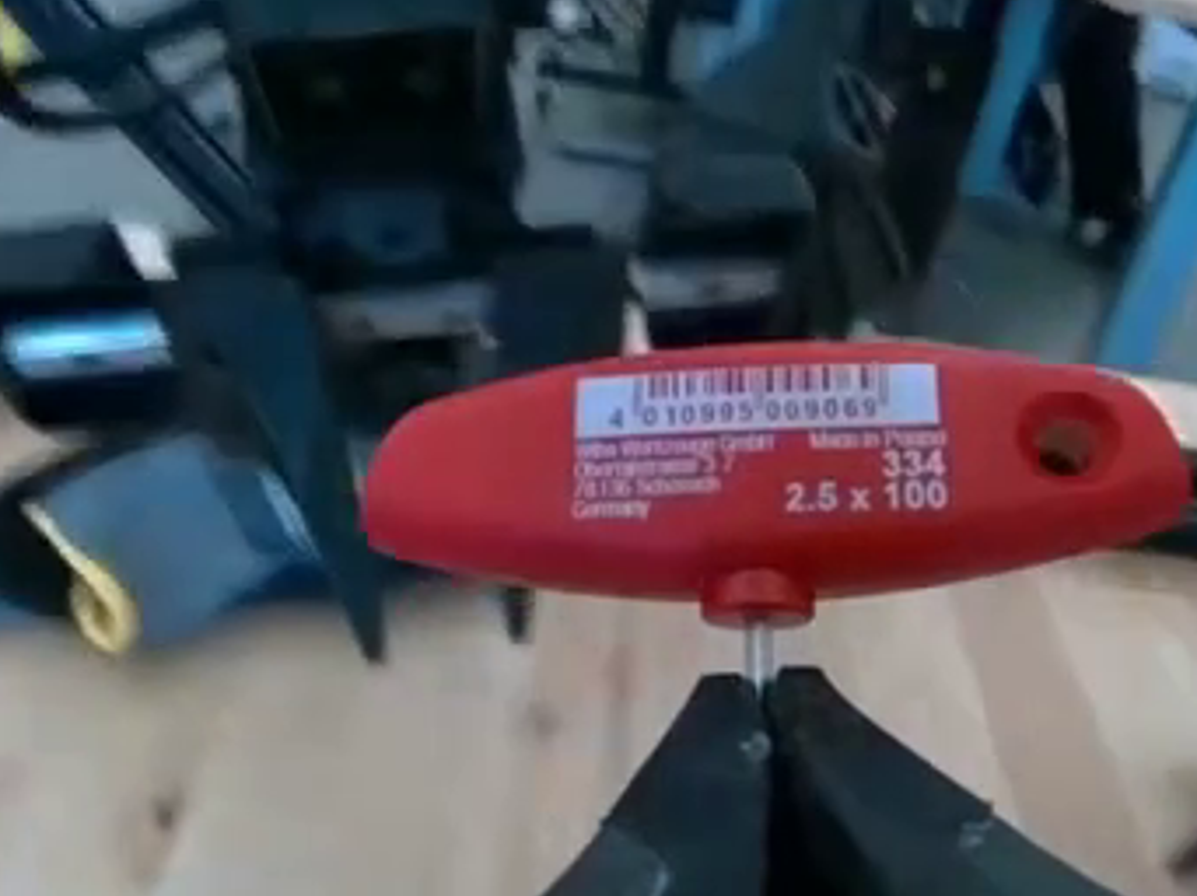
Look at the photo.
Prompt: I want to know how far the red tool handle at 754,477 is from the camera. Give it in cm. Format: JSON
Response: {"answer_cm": 10.2}

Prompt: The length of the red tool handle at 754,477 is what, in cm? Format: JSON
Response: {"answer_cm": 7.6}

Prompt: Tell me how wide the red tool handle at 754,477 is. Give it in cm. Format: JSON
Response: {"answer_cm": 2.5}

